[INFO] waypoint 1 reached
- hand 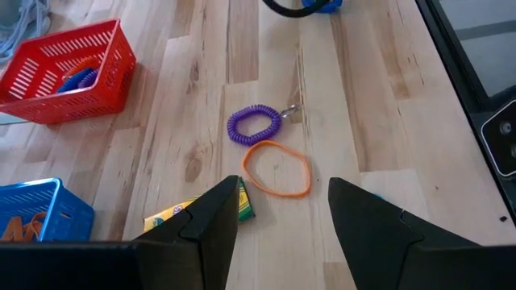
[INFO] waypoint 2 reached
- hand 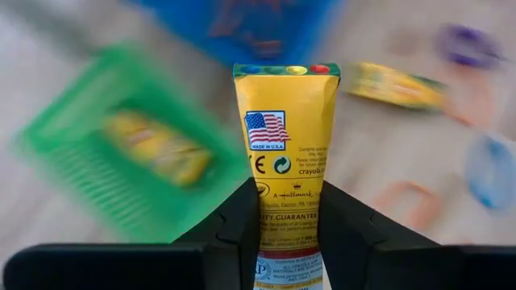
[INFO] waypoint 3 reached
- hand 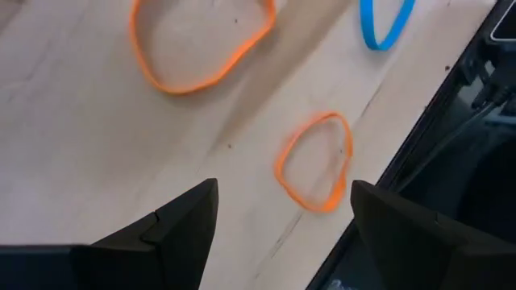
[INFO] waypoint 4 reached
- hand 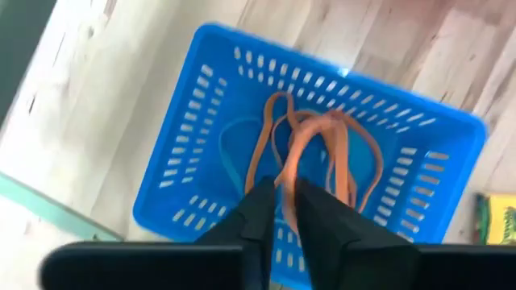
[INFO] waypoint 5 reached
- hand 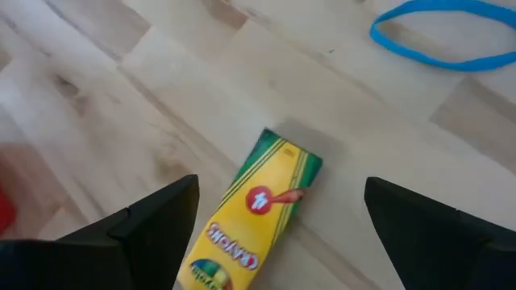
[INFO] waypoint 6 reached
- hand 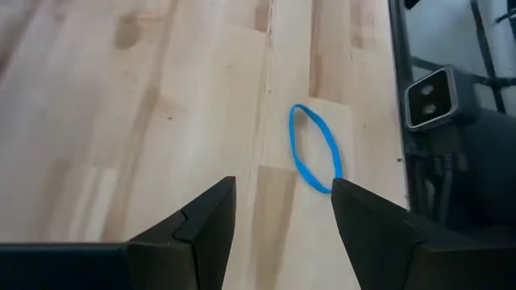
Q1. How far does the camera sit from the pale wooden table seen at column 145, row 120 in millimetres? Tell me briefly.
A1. Roughly 189 millimetres from the viewpoint.

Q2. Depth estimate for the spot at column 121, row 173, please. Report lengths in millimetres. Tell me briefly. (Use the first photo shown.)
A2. Maybe 279 millimetres.

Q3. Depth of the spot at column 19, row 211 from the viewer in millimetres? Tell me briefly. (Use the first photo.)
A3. Roughly 258 millimetres from the viewpoint.

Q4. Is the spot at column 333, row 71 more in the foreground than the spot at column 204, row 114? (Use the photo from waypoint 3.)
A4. no

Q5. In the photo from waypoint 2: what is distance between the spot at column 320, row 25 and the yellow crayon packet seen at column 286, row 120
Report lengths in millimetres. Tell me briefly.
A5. Estimated: 242 millimetres.

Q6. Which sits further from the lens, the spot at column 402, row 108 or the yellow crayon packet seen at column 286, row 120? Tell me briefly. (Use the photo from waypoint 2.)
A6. The spot at column 402, row 108.

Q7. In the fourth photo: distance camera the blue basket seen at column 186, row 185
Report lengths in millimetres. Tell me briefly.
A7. About 173 millimetres from the camera.

